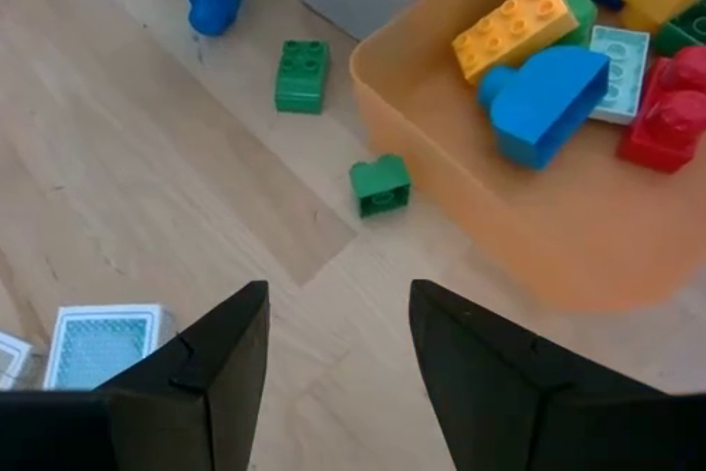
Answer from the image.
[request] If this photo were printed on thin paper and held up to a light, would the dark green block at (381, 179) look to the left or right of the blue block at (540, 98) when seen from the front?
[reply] left
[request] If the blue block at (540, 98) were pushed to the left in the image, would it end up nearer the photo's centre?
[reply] yes
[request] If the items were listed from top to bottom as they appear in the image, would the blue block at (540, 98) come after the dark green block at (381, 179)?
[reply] no
